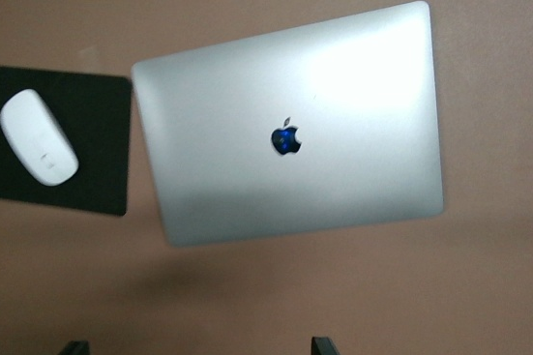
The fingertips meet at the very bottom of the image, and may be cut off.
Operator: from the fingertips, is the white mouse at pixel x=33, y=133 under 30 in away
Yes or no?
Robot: yes
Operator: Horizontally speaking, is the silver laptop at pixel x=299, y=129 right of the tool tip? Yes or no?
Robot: yes
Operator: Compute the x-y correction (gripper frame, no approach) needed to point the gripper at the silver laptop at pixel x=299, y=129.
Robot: 85 mm right and 121 mm up
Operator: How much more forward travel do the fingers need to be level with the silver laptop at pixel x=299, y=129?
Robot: approximately 236 mm
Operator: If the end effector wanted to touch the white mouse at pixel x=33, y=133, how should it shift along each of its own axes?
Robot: 210 mm left, 121 mm up and 272 mm forward
